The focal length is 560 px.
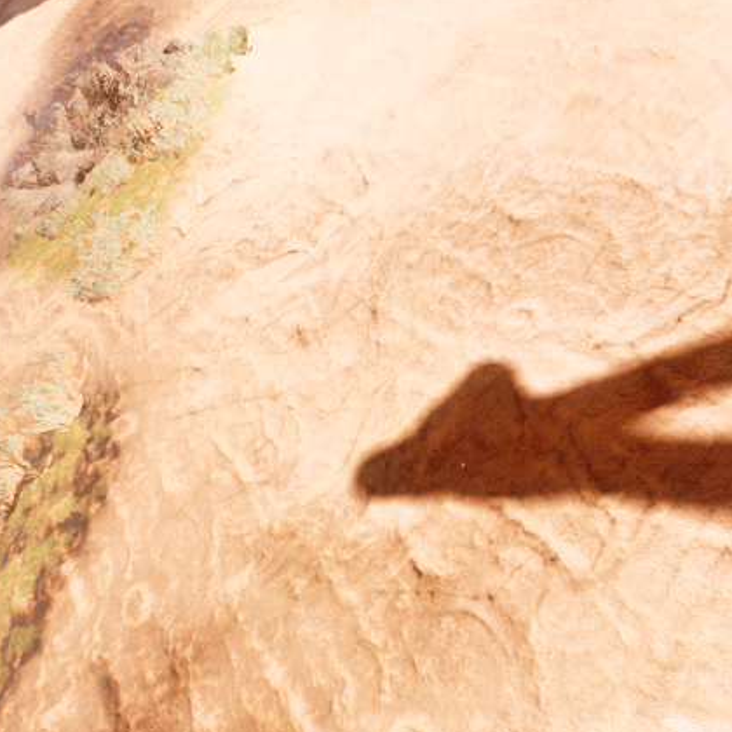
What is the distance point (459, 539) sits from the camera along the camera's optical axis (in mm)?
1802

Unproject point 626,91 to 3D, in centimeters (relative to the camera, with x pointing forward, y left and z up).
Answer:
(223, -111, 117)

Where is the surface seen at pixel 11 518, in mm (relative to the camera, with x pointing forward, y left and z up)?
(3316, 1915, -828)

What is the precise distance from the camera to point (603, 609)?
148 centimetres

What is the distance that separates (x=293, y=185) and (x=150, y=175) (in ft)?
5.44

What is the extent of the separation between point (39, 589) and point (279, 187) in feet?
7.95

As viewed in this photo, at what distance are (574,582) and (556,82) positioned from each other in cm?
217

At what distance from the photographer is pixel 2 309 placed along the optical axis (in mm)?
4688

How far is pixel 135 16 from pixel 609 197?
21.9 feet

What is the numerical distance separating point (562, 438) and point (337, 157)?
2.15 m

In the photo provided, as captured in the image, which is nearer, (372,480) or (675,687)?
(675,687)

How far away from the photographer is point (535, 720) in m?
1.48

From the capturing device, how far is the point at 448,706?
1609 millimetres

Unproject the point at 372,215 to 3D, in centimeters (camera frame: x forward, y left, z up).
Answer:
(278, -4, 76)

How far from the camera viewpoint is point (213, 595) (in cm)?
228

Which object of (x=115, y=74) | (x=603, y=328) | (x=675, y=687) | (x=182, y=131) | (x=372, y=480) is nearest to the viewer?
(x=675, y=687)

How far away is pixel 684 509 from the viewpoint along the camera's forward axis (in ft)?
4.84

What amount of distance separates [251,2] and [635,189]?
4400 mm

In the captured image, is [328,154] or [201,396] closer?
[201,396]

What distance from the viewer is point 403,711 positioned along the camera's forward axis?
168 cm

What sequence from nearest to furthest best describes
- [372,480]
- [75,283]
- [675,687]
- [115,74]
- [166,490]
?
[675,687], [372,480], [166,490], [75,283], [115,74]

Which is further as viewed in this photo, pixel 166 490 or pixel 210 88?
pixel 210 88

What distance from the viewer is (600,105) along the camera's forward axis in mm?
2264
